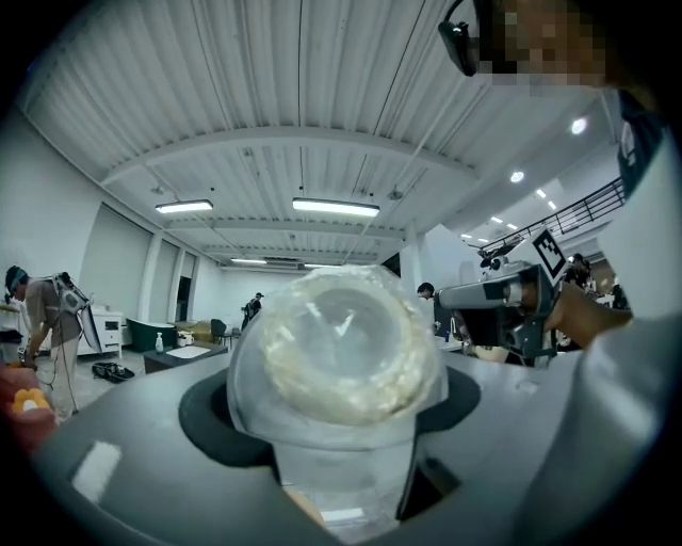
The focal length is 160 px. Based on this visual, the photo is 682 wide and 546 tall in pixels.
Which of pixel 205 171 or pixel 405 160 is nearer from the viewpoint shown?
pixel 405 160

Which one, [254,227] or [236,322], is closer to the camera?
[254,227]

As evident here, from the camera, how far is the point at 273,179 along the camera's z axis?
198.4 centimetres

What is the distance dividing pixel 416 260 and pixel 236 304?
536.0 cm

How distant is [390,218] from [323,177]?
159.4cm

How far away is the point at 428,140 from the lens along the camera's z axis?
1.33 metres

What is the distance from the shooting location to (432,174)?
1.81 metres

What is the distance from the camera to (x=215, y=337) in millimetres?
3434

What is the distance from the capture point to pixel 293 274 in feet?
17.03

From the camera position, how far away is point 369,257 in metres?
5.05

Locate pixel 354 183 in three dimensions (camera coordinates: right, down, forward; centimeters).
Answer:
(22.6, -124.8, 212.7)

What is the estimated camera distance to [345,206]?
2087 millimetres

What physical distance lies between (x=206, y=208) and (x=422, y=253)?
149.45 inches

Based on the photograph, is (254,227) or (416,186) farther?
(254,227)

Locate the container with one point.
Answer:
(346, 356)

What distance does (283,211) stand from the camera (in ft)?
9.17

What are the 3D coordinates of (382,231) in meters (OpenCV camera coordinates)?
(0.950, -0.860, 3.391)

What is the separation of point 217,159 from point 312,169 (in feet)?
4.05
